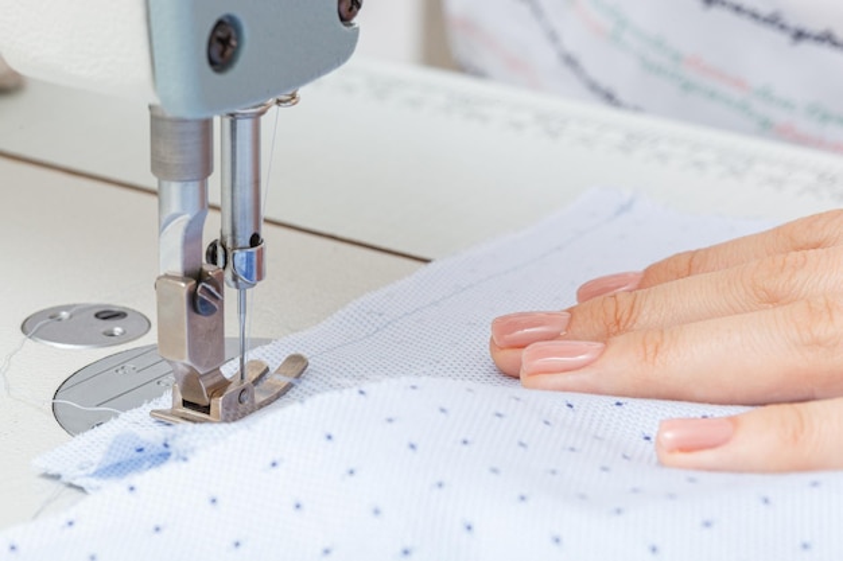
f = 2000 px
Tell me the distance from the camera to the machine screw at (222, 45).
approximately 372mm
The presser foot at (237, 394) from the round metal plate at (120, 386), distance?
approximately 35mm
How far back from the lens is the round metal plate at (120, 386)?
approximately 437mm
Which sits in front relative to the camera, pixel (58, 186) or pixel (730, 335)?
pixel (730, 335)
dist pixel (155, 6) to the machine screw at (222, 45)?
approximately 16mm
